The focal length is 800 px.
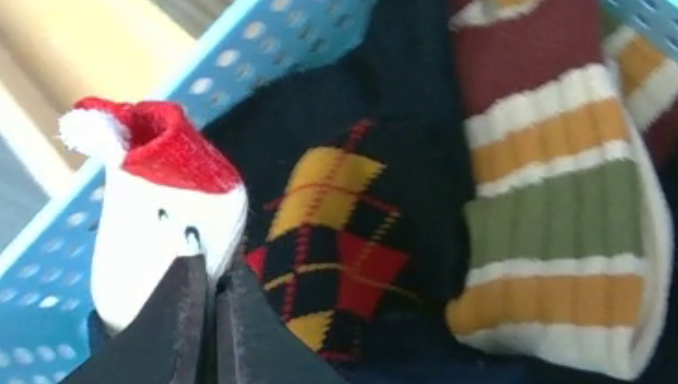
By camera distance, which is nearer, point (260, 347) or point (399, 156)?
point (260, 347)

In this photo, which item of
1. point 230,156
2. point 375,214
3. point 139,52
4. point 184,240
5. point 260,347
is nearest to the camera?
point 260,347

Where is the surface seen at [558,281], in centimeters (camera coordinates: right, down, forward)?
(7.1, 2.9, 27.7)

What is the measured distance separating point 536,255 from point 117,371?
218 millimetres

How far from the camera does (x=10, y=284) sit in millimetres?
312

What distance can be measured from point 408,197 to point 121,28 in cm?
18.8

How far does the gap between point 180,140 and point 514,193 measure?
186 mm

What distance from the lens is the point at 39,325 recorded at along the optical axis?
1.120 feet

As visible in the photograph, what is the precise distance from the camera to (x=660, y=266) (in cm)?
26.7

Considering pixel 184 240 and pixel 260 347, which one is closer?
pixel 260 347

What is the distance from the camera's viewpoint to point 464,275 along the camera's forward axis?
12.05 inches

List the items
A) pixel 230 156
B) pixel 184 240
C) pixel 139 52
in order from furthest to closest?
1. pixel 139 52
2. pixel 230 156
3. pixel 184 240

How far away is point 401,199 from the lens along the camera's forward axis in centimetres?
31.2

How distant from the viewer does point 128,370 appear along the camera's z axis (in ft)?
0.291

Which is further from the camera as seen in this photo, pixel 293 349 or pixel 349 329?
pixel 349 329

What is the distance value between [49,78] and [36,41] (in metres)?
0.025

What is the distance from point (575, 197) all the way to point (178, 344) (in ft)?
0.678

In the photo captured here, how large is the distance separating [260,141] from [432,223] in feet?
0.266

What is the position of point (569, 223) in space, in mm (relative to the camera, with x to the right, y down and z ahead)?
(75, 10, 280)

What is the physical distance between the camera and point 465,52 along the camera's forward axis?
0.314m

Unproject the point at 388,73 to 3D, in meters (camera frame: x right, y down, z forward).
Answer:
(0.018, -0.047, 0.322)

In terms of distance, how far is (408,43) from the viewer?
0.314 meters

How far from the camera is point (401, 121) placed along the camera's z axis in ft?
1.022
